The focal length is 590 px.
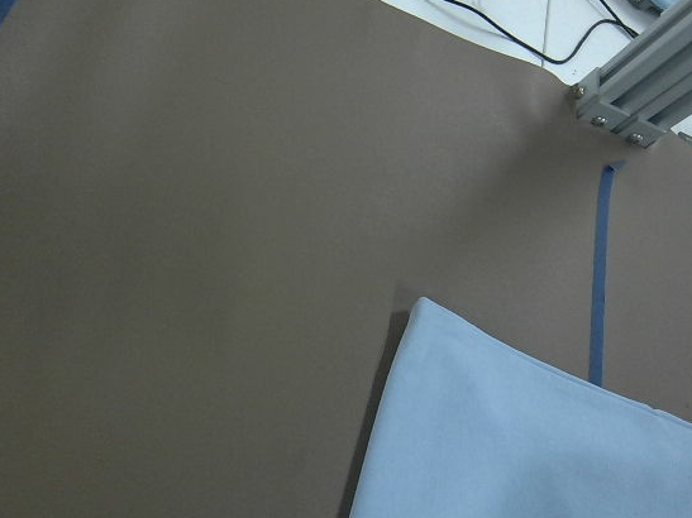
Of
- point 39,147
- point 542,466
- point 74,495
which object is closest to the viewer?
point 74,495

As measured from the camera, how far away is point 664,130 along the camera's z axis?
439 mm

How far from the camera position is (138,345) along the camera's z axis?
0.28 m

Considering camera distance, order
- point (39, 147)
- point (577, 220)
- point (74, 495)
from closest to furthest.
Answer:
point (74, 495)
point (39, 147)
point (577, 220)

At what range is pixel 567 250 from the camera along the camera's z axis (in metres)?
0.40

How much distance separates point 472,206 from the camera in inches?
15.12

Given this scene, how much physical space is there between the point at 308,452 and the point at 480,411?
10.4cm

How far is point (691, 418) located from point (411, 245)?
0.22m

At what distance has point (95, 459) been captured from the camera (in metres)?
0.26

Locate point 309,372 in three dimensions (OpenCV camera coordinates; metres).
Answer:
(-0.019, 0.060, 0.308)

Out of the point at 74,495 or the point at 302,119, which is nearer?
the point at 74,495

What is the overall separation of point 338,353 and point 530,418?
0.12 m

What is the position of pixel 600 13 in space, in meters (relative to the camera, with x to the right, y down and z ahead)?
(0.286, -0.277, 0.677)

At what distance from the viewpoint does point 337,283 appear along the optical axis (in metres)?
0.33

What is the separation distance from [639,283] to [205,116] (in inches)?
12.13

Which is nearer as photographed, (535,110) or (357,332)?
(357,332)

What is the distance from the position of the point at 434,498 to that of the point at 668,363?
198mm

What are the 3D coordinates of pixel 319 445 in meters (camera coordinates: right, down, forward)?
(-0.013, 0.095, 0.296)

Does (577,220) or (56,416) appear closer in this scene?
(56,416)

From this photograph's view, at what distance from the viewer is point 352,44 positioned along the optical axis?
0.40 m

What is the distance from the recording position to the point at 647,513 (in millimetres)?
348

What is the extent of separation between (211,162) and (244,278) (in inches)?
2.78

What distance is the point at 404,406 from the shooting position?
1.043 feet
